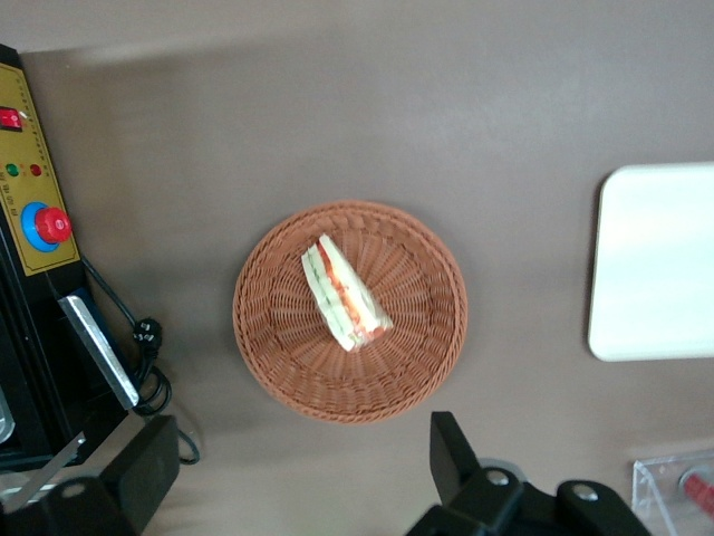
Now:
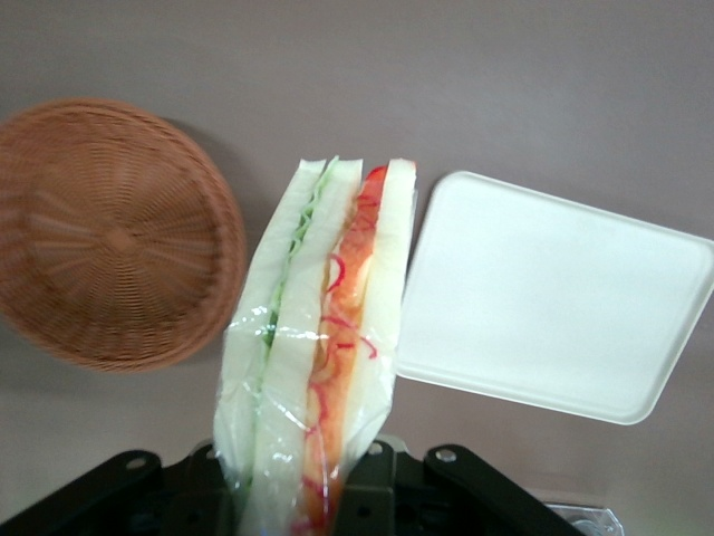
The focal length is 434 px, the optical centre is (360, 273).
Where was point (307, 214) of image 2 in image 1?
moved
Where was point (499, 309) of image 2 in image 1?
[683, 277]
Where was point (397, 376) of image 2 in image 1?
[603, 362]
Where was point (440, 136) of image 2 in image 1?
[595, 145]
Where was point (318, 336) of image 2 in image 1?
out of view
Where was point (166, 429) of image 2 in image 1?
[411, 461]
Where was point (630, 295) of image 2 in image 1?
out of view
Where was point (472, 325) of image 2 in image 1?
[661, 298]
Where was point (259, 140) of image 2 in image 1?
[443, 195]
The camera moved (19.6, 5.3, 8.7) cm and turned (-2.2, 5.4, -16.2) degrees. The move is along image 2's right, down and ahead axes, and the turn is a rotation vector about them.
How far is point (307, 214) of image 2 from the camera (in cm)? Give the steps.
In image 1: it moved, so can't triangulate
Depth ~ 13.3 cm
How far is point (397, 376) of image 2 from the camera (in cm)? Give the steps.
In image 1: (603, 362)
Lens distortion: small
With the camera's turn undone = (603, 362) rotated by (2.2, -5.4, 16.2) degrees = (521, 397)
Shift in x = 521 - 397 = 124 px
Pixels from centre = 521 - 360 = 161 px
Depth = (focal length * move right - pixels from centre * move ahead) / shift = (434 * 19.6 - 161 * 8.7) / 124 = (8506.4 - 1400.7) / 124 = 7105.7 / 124 = 57.3 cm
